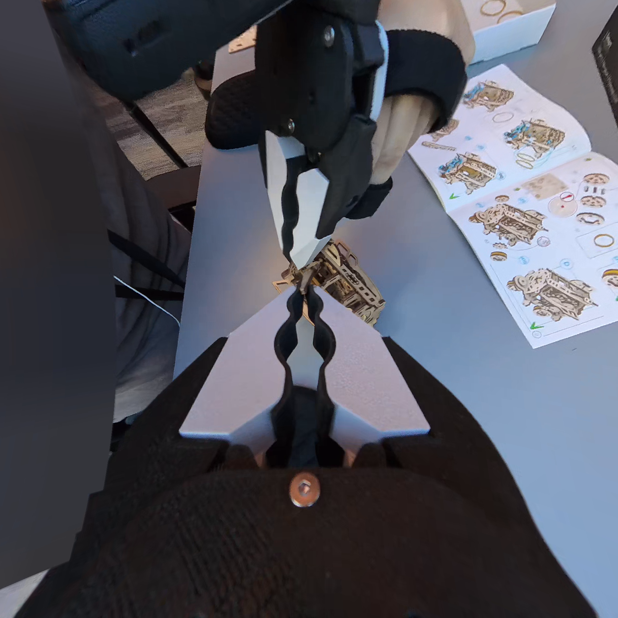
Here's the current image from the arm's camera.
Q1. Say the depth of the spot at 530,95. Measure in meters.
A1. Its depth is about 0.281m.

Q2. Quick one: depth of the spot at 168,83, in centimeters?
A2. Roughly 8.1cm from the viewpoint.

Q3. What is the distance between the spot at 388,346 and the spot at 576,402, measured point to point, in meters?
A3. About 0.223m apart.

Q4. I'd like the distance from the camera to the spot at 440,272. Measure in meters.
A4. It's 0.258m away.

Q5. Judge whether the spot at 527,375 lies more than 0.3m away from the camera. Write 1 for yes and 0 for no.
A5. 0

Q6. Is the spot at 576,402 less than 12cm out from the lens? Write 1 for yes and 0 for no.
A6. 0

